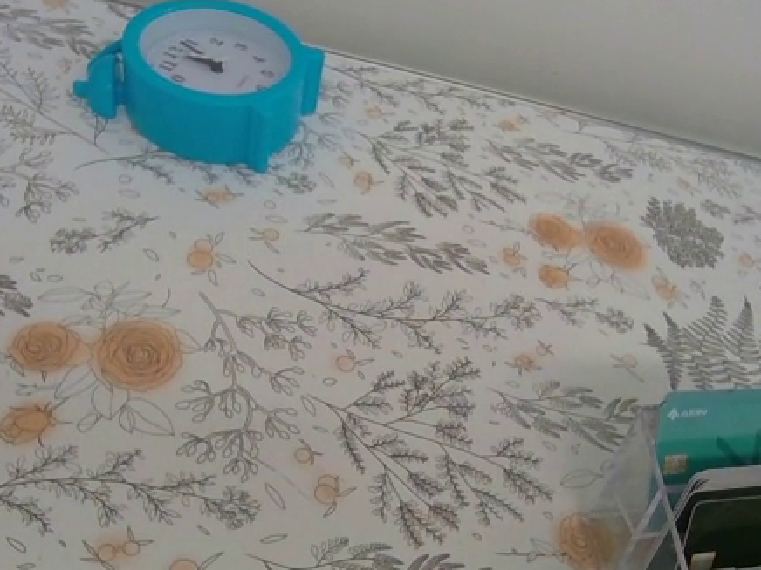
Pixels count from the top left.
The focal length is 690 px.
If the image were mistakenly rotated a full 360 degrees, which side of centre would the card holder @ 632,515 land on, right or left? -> Right.
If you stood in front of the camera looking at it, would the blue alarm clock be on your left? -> No.
